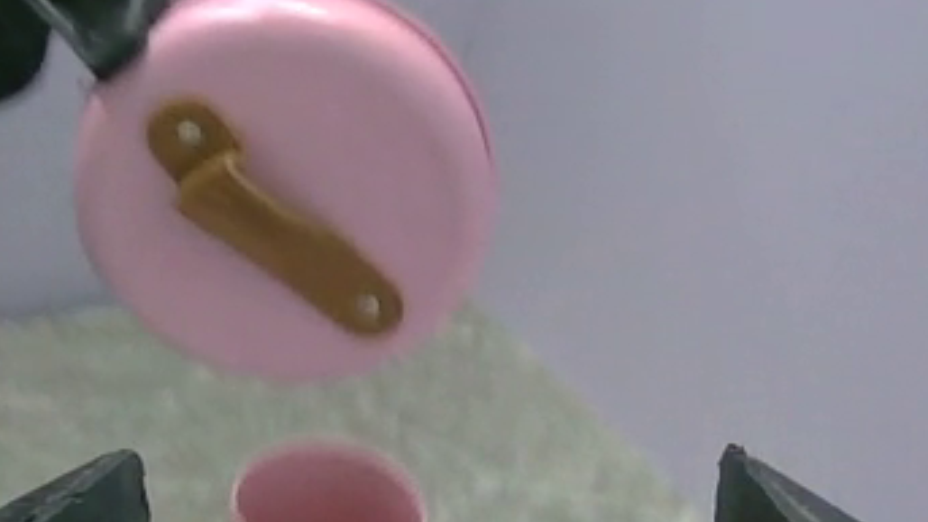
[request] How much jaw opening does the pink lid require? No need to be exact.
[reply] Something like 99 mm.
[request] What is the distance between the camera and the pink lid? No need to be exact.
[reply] 250 mm from the camera.
